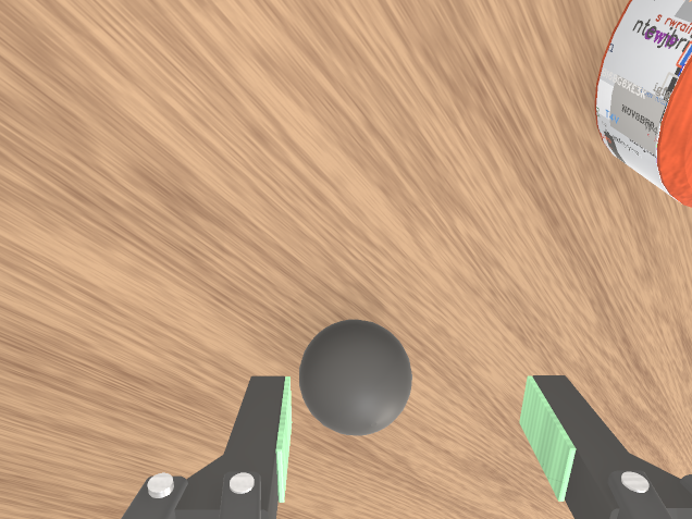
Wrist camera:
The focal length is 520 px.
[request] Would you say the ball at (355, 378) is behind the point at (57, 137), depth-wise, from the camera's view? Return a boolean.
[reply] True
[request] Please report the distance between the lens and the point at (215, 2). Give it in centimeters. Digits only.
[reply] 11.5
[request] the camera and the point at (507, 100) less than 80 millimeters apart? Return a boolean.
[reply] False
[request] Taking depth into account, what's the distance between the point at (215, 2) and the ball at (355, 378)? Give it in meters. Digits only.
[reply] 0.112
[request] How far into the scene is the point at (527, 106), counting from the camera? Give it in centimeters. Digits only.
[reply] 15.7
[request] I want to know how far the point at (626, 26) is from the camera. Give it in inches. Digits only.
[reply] 5.6
